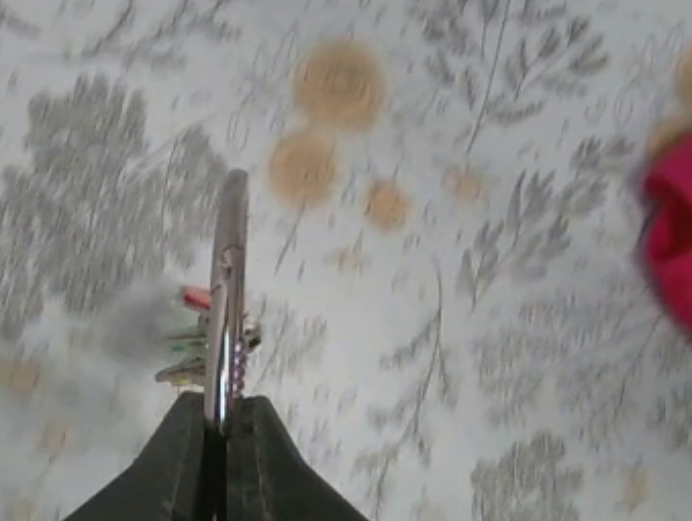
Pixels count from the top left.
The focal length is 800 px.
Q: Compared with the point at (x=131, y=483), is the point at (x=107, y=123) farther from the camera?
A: yep
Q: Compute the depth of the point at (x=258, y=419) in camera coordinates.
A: 12 cm
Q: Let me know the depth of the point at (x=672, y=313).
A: 38 cm
